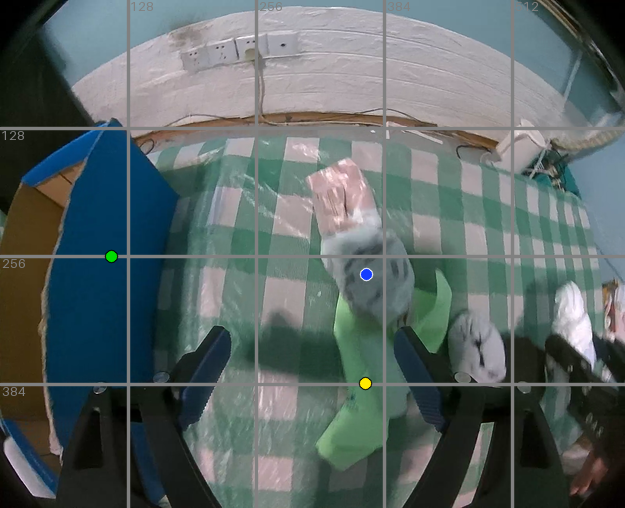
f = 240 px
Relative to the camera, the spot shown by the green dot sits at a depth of twelve centimetres.
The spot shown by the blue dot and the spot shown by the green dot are seventeen centimetres apart.
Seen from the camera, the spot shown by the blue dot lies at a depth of fourteen centimetres.
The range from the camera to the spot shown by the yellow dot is sixteen centimetres.
